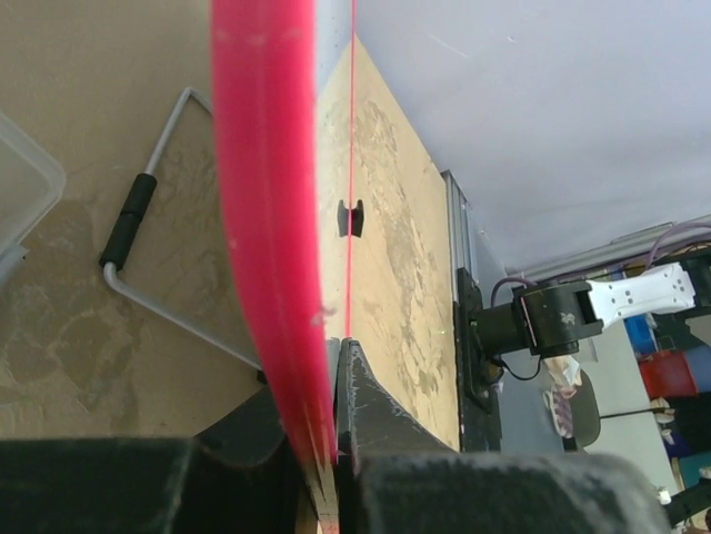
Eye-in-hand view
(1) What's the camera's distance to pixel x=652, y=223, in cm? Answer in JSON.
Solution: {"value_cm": 86}
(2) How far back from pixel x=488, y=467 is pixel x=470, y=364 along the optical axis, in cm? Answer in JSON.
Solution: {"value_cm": 55}
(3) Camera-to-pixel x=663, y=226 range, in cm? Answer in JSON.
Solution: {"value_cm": 86}
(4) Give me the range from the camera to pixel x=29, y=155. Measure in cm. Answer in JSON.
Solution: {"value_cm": 17}
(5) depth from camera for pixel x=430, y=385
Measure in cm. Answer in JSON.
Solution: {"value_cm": 49}
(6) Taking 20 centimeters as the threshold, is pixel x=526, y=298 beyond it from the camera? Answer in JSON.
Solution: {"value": true}
